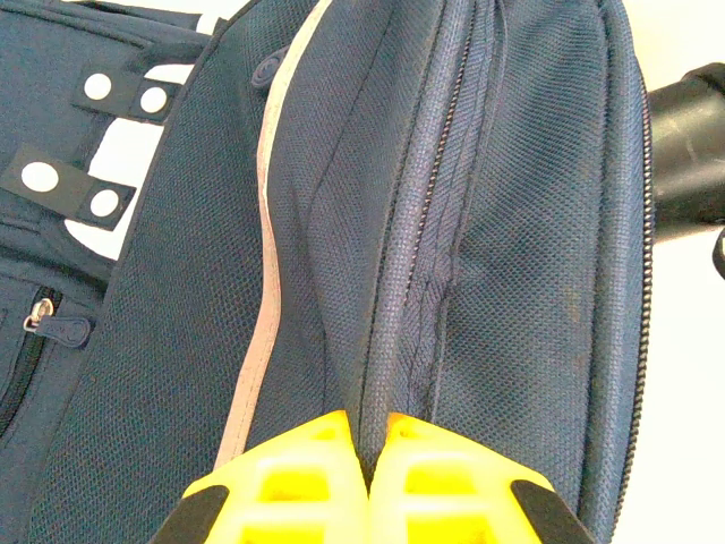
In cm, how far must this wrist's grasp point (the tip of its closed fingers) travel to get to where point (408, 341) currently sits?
2.1

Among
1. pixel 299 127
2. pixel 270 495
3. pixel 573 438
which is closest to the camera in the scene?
pixel 270 495

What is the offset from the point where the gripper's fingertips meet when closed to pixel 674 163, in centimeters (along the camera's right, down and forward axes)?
(10.0, -6.9, 5.0)

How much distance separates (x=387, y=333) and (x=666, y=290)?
1.342ft

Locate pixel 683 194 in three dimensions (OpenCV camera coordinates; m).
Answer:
(0.106, -0.025, 0.146)

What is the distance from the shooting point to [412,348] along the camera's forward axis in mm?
95

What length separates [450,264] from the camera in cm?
9.7

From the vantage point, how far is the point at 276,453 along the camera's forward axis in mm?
73

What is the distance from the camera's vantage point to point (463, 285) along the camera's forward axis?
9.8 centimetres

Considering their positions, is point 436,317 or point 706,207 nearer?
point 436,317

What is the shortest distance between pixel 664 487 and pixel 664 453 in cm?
2.4

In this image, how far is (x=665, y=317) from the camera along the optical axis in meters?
0.38

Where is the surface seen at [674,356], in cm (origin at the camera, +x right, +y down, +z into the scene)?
(25.8, 7.2, 36.5)

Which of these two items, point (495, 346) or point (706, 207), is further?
point (706, 207)

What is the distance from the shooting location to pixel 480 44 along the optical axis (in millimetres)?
93

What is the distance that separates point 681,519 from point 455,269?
343 mm

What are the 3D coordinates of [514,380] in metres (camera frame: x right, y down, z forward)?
(0.030, 0.022, 0.089)

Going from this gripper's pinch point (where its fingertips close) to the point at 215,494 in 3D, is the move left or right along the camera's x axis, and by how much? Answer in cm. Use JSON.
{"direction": "left", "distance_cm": 2.2}

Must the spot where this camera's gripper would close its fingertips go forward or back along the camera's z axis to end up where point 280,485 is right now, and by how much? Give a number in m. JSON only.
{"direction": "back", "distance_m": 0.025}

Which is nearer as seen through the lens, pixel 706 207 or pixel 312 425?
pixel 312 425

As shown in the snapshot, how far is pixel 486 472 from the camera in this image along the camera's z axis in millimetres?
67

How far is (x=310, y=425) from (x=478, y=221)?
5.5 centimetres

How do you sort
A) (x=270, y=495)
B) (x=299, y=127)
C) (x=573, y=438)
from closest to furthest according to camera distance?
(x=270, y=495) → (x=573, y=438) → (x=299, y=127)

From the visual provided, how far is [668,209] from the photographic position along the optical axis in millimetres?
149

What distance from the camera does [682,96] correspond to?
14.8cm

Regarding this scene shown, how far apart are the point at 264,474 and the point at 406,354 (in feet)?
0.13
